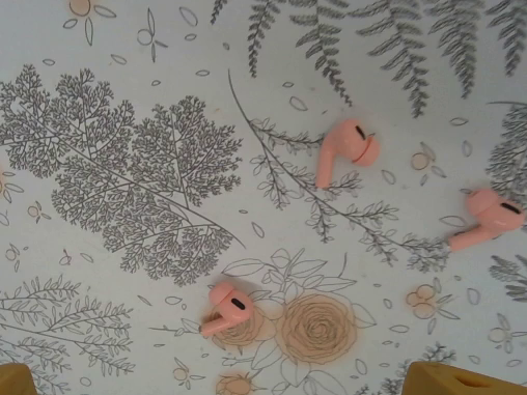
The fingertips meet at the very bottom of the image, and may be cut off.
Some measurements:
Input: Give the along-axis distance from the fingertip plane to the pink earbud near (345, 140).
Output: 9.9cm.
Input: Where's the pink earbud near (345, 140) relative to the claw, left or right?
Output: Right.
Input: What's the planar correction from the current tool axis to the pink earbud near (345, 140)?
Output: 5.2cm to the right / 3.3cm up.
